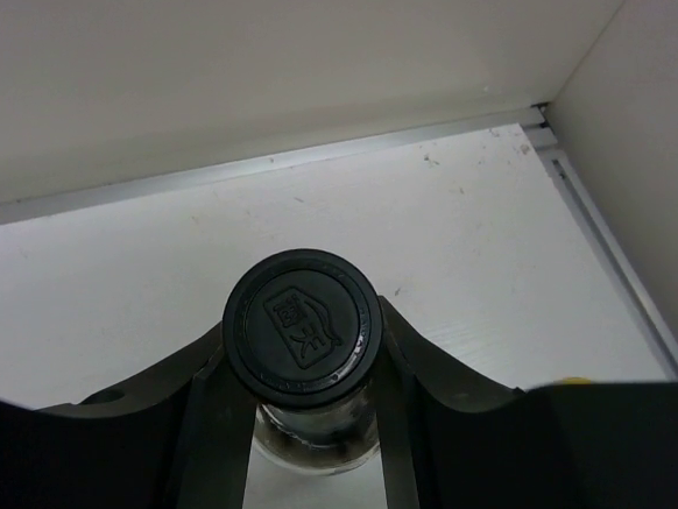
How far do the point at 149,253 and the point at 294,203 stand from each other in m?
0.127

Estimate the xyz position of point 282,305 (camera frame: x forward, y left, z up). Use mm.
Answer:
(94, 12, -10)

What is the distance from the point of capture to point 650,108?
1.290 feet

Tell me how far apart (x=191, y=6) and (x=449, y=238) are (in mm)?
264

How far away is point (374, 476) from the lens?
31.6cm

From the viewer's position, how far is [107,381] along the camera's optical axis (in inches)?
12.75

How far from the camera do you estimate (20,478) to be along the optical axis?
0.127 ft

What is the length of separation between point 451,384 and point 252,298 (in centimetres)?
4.3

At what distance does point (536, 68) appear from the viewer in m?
0.439

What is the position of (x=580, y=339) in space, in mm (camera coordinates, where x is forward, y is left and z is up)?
(375, -197, -69)

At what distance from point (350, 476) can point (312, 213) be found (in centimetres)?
20.9

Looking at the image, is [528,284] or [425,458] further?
[528,284]

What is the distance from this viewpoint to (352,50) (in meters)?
0.349

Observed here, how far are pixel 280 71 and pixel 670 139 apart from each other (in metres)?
0.328

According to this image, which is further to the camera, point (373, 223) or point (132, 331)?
point (373, 223)

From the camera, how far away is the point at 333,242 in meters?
0.389

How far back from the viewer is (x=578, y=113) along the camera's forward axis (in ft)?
1.546

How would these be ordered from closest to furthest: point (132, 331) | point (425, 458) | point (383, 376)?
point (425, 458) < point (383, 376) < point (132, 331)

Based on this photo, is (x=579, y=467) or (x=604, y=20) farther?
(x=604, y=20)

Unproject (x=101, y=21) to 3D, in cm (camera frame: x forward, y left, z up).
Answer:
(26.5, 14.1, 13.8)

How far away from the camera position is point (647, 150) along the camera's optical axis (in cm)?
40.7

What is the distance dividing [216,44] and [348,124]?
0.156 metres

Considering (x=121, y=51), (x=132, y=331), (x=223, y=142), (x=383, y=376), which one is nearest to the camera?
(x=383, y=376)
